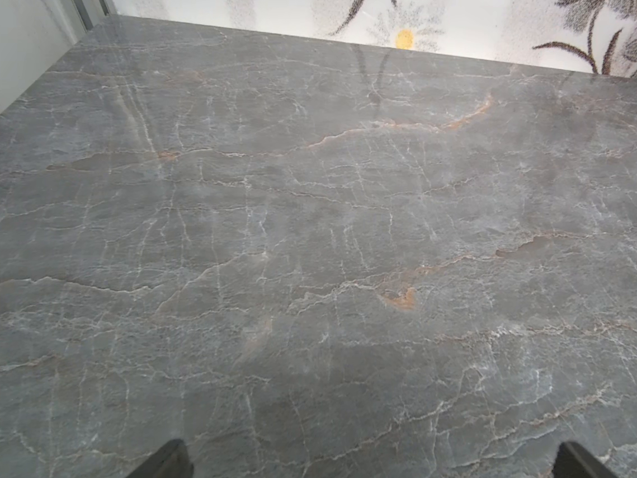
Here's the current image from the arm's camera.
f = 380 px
the spot at 545,318 z distance from camera = 18.5cm
the spot at 475,114 depth (from camera) = 30.5cm
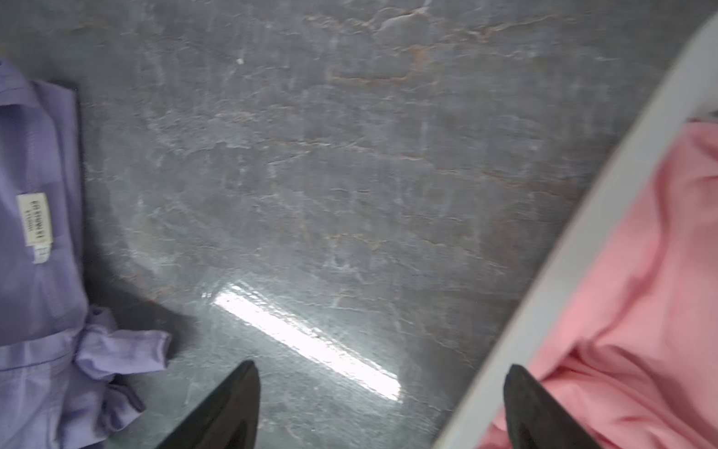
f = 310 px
the spot at 241,139 z distance from camera = 25.7cm
the spot at 714,143 depth (from camera) = 17.3cm
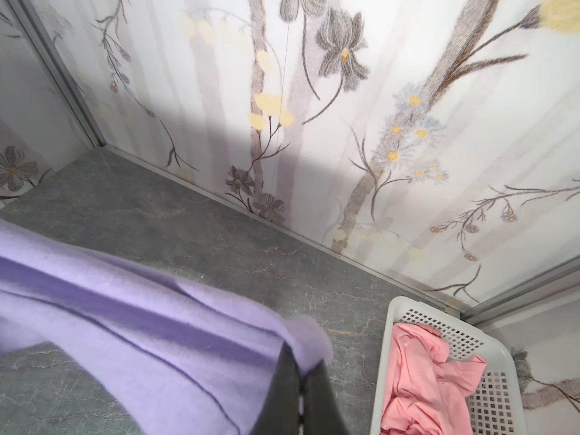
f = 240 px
the spot at 259,44 z distance from camera = 40.2cm
the spot at 356,143 depth (from camera) = 45.9cm
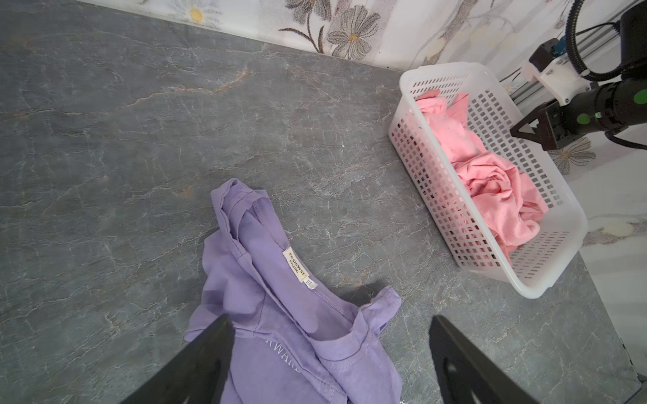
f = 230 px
the spot at 537,254 z distance from camera = 37.8cm
the spot at 424,25 depth (from camera) = 47.9cm
